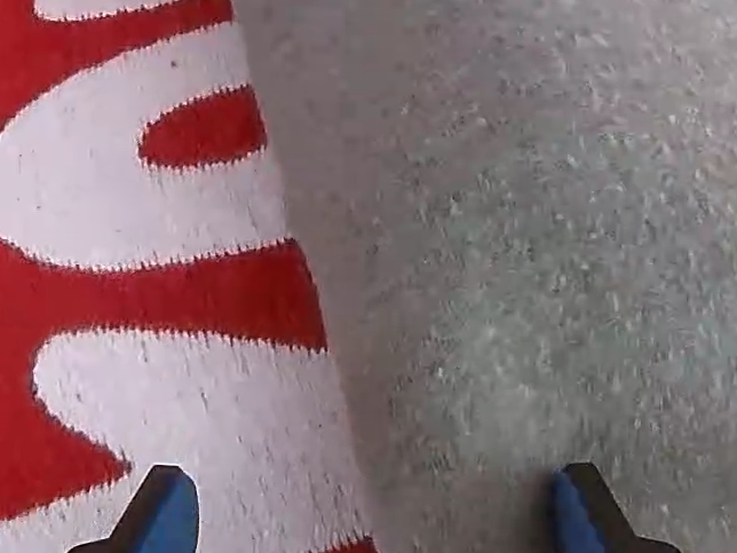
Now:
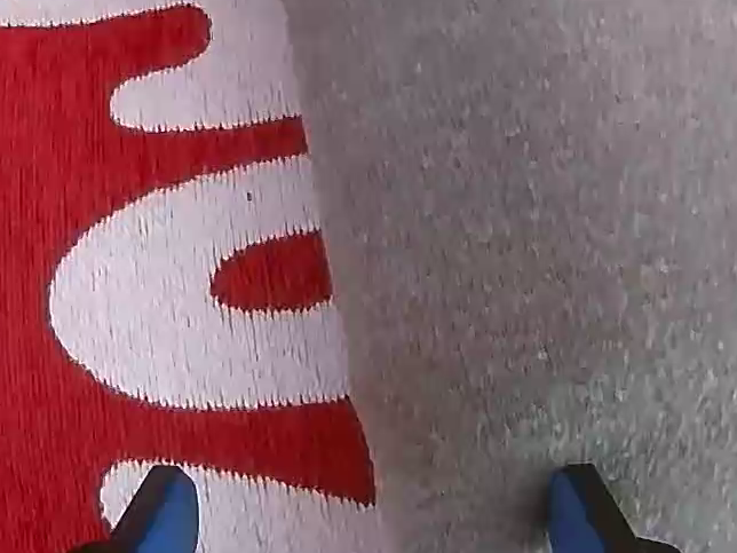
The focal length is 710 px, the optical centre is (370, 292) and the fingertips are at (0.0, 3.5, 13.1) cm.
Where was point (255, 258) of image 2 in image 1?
[183, 118]
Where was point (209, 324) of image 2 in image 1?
[139, 185]
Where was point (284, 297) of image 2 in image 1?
[214, 151]
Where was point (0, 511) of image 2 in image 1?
out of view
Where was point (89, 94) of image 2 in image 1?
[14, 1]
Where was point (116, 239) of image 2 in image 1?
[41, 120]
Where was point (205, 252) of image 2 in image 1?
[131, 119]
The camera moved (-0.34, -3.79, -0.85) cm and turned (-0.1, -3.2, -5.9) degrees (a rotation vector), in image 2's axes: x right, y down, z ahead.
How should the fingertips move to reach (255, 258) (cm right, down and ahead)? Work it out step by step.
Match in image 1: (183, 118)
Lens distortion: small
With the camera's turn undone = (183, 118) rotated by (0.1, 3.2, 5.9) degrees = (243, 103)
Shift in y = 103 - 258 = -155 px
Pixels from centre = 103 - 292 = -189 px
Depth = (focal length × move down - pixels from centre × move ahead) / shift = (710 × (-3.79) - (-189) × (-0.85)) / (-155) = (-2690.9 - 160.65) / (-155) = -2851.55 / (-155) = 18.4 cm
Right of the camera = (x - centre x) × depth / focal length = (255 - 370) × 18.4 / 710 = -3.0 cm
Down from the camera = (y - centre y) × depth / focal length = (258 - 292) × 18.4 / 710 = -0.9 cm
From the fingertips = (right, down, depth) - fingertips = (-3.0, -0.9, 18.4) - (0.0, 3.5, 13.1) = (-3.0, -4.4, 5.3) cm
Between the fingers? no
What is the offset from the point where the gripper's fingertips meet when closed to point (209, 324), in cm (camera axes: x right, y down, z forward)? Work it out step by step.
Match in image 1: (139, 185)
Lens distortion: small
With the camera's turn undone = (139, 185) rotated by (0.1, 3.2, 5.9) degrees = (194, 165)
Shift in y = 165 - 324 = -159 px
Pixels from centre = 165 - 292 = -127 px
Depth = (focal length × move down - pixels from centre × move ahead) / shift = (710 × (-3.79) - (-127) × (-0.85)) / (-159) = (-2690.9 - 107.95) / (-159) = -2798.85 / (-159) = 17.6 cm
Right of the camera = (x - centre x) × depth / focal length = (209 - 370) × 17.6 / 710 = -4.0 cm
Down from the camera = (y - centre y) × depth / focal length = (324 - 292) × 17.6 / 710 = 0.8 cm
From the fingertips = (right, down, depth) - fingertips = (-4.0, 0.8, 17.6) - (0.0, 3.5, 13.1) = (-4.0, -2.7, 4.5) cm
Between the fingers? no
